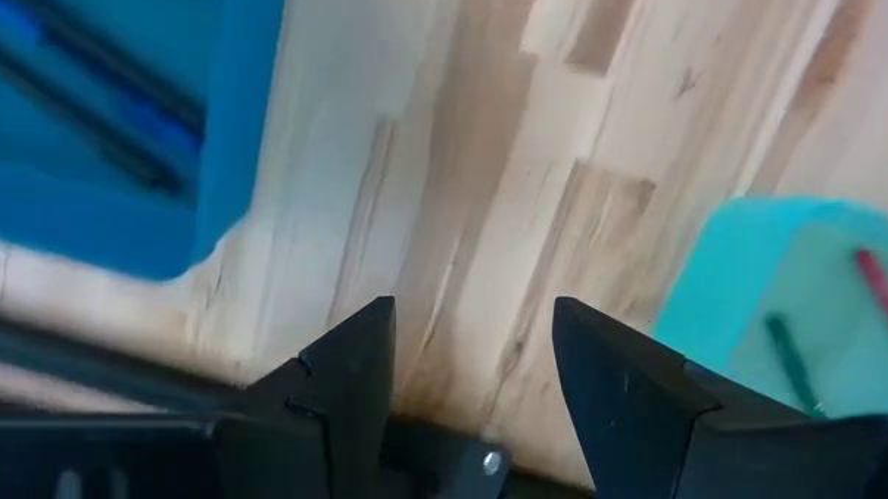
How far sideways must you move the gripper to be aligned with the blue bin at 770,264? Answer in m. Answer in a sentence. I need to move sideways to line up with the blue bin at 770,264, and the move is 0.156 m to the right.
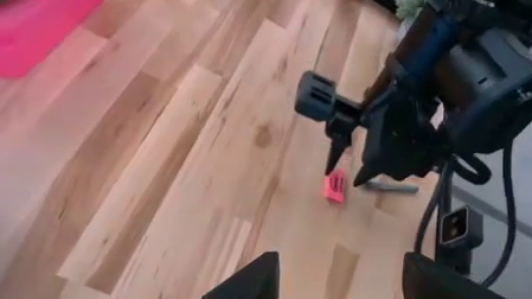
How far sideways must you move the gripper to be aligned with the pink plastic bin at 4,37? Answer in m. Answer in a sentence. I need to move sideways to line up with the pink plastic bin at 4,37, and the move is 0.265 m to the left.
